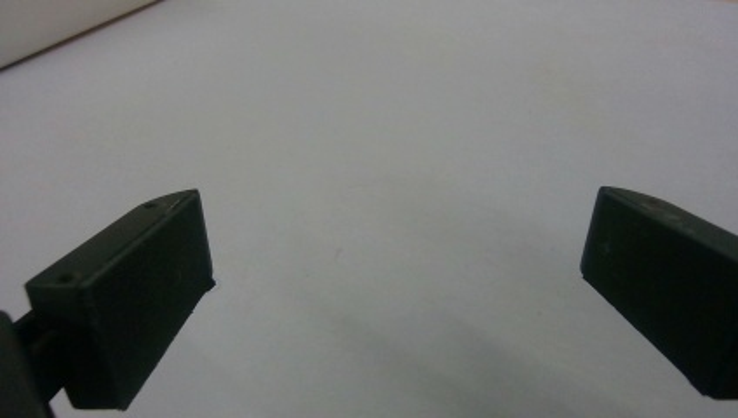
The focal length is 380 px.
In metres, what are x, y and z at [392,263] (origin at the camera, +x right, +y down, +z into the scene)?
(0.010, 0.022, 0.151)

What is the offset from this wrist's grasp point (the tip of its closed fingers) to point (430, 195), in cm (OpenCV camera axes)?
(2.0, -1.2, 6.2)

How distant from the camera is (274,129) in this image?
0.730 ft

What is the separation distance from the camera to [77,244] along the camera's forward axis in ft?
0.57

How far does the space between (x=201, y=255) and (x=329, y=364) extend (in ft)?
0.21

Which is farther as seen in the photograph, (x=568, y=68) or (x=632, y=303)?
(x=568, y=68)

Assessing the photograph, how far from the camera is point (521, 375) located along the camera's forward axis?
11.8cm

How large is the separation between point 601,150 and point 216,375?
0.637 ft

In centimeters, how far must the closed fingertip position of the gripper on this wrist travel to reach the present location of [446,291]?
4.3

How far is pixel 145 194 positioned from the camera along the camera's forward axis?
0.19 meters

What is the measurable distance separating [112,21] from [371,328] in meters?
0.42

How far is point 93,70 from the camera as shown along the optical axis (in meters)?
0.30

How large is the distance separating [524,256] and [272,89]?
0.19 metres

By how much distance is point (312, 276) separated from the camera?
15.1 centimetres

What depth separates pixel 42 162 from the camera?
0.22 metres

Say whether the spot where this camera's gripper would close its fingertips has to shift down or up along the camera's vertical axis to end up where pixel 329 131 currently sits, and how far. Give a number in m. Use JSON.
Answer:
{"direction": "up", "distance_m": 0.051}

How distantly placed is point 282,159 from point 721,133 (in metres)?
0.22

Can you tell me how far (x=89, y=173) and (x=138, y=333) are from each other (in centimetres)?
19.0

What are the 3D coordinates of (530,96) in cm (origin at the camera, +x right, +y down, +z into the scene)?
(9.5, -6.6, 22.1)

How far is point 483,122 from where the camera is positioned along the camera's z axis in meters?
0.21

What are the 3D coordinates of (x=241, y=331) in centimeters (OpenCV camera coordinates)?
(-4.7, 4.5, 13.8)

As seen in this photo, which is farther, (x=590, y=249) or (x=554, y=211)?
(x=554, y=211)

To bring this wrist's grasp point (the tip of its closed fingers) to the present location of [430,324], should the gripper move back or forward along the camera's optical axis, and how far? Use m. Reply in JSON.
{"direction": "forward", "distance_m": 0.020}

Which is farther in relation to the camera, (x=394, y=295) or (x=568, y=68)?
(x=568, y=68)

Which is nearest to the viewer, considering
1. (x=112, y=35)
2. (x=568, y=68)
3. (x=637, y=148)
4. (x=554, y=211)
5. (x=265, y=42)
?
(x=554, y=211)

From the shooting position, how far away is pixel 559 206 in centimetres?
16.2

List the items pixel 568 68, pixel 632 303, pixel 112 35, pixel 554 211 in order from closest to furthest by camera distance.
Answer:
pixel 632 303, pixel 554 211, pixel 568 68, pixel 112 35
